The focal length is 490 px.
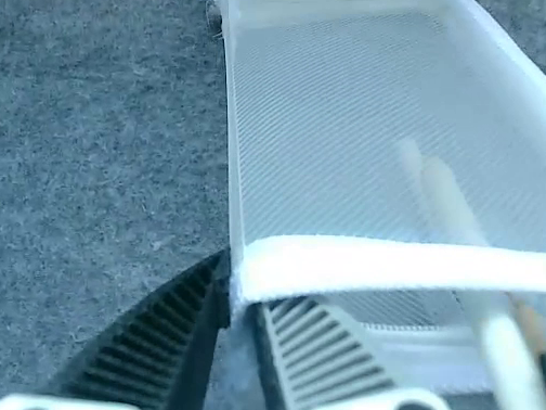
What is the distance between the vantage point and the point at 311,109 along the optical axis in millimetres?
236

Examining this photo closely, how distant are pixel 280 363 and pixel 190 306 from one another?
0.095 feet

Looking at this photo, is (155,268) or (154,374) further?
(155,268)

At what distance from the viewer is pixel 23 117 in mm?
282

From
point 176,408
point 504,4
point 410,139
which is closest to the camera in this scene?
point 176,408

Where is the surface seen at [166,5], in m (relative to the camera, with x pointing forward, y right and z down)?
(0.275, -0.061, -0.114)

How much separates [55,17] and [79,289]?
159 millimetres

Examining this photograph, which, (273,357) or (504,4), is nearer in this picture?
(273,357)

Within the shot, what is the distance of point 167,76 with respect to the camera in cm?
27.5

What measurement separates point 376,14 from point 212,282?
0.628ft

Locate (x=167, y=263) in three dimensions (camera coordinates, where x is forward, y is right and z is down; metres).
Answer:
(0.274, -0.060, 0.033)

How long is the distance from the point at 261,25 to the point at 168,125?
7.5 centimetres

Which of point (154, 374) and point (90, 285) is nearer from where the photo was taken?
point (154, 374)

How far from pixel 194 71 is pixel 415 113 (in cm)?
12.3

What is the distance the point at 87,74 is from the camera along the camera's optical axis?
27.9 centimetres

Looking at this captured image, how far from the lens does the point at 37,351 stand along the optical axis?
0.920 ft

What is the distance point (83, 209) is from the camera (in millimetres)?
278

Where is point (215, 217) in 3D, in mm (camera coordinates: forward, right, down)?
(272, -32, 7)

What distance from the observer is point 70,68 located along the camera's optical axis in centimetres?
27.9

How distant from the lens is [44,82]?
11.05 inches

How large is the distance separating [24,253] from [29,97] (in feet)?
0.301

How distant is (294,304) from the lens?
0.358ft

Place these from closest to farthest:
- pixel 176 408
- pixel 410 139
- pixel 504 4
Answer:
1. pixel 176 408
2. pixel 410 139
3. pixel 504 4
